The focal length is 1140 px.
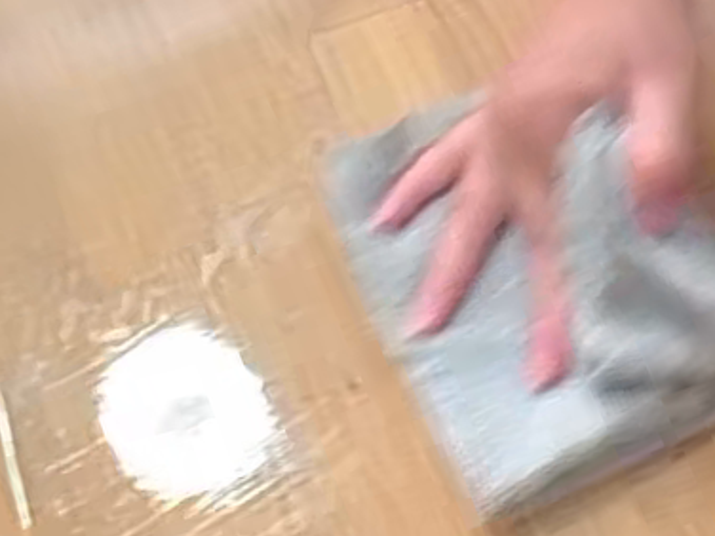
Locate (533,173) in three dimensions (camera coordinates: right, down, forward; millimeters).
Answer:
(59, -32, 383)

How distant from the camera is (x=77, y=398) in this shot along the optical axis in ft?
1.347

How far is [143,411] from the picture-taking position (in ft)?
1.335

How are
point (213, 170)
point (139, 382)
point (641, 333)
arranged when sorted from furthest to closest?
point (213, 170)
point (139, 382)
point (641, 333)

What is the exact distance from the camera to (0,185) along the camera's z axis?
18.32 inches

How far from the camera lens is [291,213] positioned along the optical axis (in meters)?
0.441

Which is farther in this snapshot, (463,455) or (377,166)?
(377,166)

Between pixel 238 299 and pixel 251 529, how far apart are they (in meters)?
0.086

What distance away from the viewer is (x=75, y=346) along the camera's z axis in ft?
1.375

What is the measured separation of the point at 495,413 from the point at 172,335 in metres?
0.122

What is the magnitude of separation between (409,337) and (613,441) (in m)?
0.076

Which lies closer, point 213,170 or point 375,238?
point 375,238

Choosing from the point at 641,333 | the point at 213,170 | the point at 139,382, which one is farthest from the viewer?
the point at 213,170

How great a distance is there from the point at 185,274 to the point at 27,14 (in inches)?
6.61

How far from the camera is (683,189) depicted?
0.366 meters

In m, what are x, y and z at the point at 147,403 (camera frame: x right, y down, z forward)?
(-0.074, 0.048, 0.408)

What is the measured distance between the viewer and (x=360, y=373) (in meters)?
0.410

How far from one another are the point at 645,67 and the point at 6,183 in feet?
0.842

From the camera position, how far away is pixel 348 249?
1.356 feet

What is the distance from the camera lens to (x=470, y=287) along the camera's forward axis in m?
0.399

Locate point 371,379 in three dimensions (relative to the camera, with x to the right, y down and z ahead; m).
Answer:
(0.005, 0.040, 0.409)

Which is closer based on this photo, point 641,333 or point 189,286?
point 641,333
